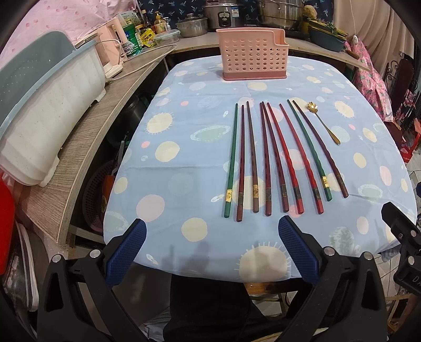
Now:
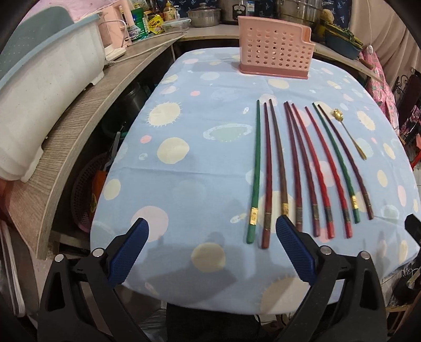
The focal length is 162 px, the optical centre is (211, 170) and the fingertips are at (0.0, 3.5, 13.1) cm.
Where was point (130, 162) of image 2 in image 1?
[134, 163]
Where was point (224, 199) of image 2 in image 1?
[207, 185]
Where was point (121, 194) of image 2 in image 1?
[128, 188]
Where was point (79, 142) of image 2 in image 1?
[92, 150]
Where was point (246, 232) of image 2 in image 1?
[223, 208]
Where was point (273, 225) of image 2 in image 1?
[246, 203]
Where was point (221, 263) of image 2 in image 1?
[204, 233]
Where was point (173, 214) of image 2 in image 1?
[168, 199]
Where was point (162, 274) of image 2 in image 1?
[160, 246]
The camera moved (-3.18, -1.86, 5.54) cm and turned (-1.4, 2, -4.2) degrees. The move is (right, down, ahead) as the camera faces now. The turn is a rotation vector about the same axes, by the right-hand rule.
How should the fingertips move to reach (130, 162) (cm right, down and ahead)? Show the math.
Match in image 1: (134, 163)
Lens distortion: small
Without the rotation = (134, 163) rotated by (1.4, -2, 4.2) degrees = (128, 153)
Parallax in y = 153 − 162 = -9 px, too small to triangulate
Depth by eye ≈ 22.4 cm
Right of the camera ≈ -12.2 cm
Down from the camera ≈ -1.2 cm
Offset = (right, down, depth) − fingertips = (-12.2, -1.2, 22.4) − (0.0, 3.5, 13.1) = (-12.2, -4.7, 9.3) cm
Would closing now pinch that exact spot? no
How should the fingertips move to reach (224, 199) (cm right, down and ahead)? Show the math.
Match in image 1: (207, 185)
Lens distortion: small
Without the rotation = (207, 185) rotated by (1.4, -2, 4.2) degrees = (200, 180)
Parallax in x = 200 − 224 = -24 px
Pixels from centre = 200 − 211 = -11 px
Depth = (focal length × move right − pixels from centre × move ahead) ÷ parallax = (162 × (-3.18) − (-11) × 5.54) ÷ (-24) = (-515.16 − (-60.94)) ÷ (-24) = -454.22 ÷ (-24) = 18.9 cm
Right of the camera = (x − centre x) × depth ÷ focal length = (224 − 211) × 18.9 ÷ 162 = 1.5 cm
Down from the camera = (y − centre y) × depth ÷ focal length = (199 − 170) × 18.9 ÷ 162 = 3.4 cm
Offset = (right, down, depth) − fingertips = (1.5, 3.4, 18.9) − (0.0, 3.5, 13.1) = (1.5, -0.1, 5.8) cm
Would closing now pinch that exact spot? no
